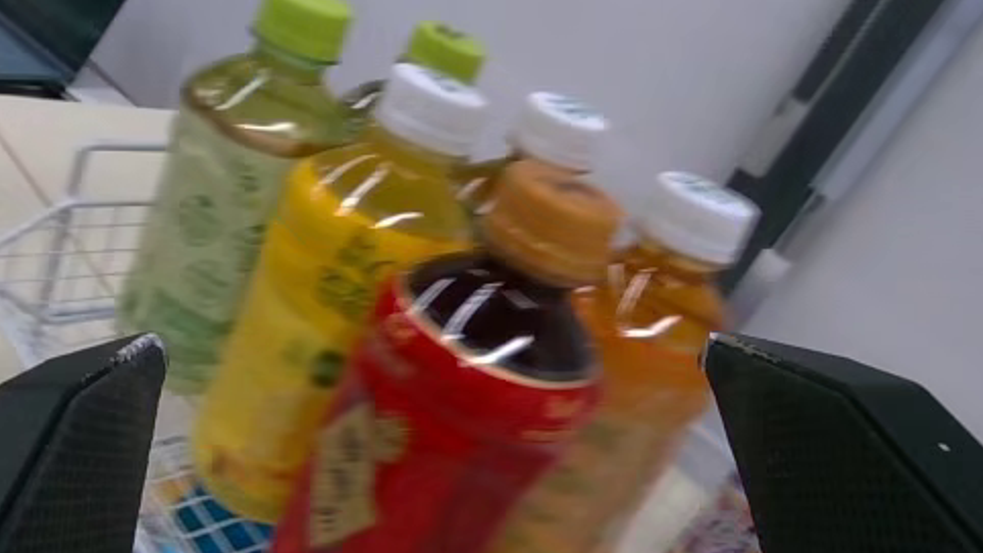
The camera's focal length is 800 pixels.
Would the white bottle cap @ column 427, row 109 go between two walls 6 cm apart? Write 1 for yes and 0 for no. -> 1
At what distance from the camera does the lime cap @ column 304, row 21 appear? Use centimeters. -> Maybe 27.6 cm.
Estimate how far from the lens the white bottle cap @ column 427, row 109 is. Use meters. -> That's 0.242 m.
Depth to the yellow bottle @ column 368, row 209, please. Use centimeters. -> About 23.7 cm from the camera.
